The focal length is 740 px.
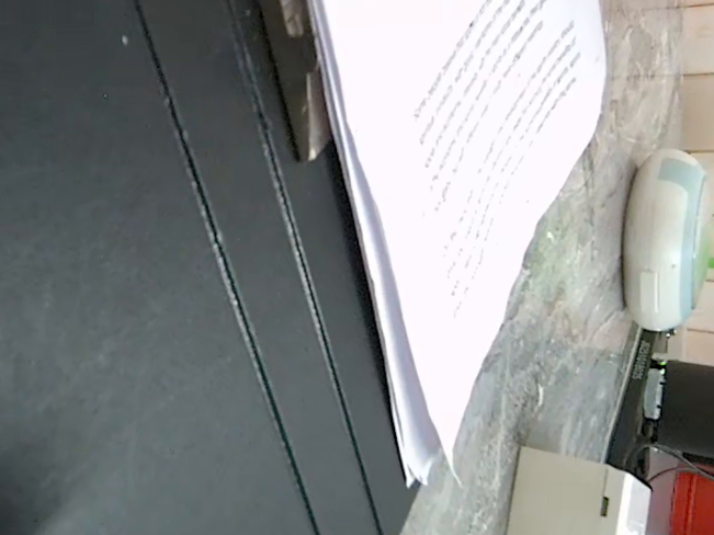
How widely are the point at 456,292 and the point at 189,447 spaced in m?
0.111

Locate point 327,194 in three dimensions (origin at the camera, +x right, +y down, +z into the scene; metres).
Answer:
(-0.007, -0.014, 0.153)

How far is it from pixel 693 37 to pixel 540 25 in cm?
57.7

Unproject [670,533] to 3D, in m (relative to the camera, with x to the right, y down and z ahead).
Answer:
(0.351, 0.285, 0.925)

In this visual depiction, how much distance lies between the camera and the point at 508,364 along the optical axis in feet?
0.959

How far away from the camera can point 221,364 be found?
12.5 cm

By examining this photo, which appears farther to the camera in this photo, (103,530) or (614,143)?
(614,143)

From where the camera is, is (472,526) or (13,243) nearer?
(13,243)

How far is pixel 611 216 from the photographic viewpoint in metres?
0.462

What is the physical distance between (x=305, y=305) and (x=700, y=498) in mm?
884

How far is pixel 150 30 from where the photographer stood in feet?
0.337

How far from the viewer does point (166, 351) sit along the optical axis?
0.368 ft

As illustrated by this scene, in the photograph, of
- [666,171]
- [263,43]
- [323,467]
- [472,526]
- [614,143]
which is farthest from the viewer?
[666,171]

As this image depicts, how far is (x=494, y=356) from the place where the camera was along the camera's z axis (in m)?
0.273

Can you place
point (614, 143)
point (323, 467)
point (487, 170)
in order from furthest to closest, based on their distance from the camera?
1. point (614, 143)
2. point (487, 170)
3. point (323, 467)

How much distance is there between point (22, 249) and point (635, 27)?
46.7cm

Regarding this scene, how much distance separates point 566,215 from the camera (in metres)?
0.354

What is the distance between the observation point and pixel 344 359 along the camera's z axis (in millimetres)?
166

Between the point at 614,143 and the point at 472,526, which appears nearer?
the point at 472,526

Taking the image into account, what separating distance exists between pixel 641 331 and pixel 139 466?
0.563 metres

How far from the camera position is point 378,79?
16.1cm

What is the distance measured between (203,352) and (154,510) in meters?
0.024

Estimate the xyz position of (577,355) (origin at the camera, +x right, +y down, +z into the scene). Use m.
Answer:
(0.110, 0.042, 0.406)
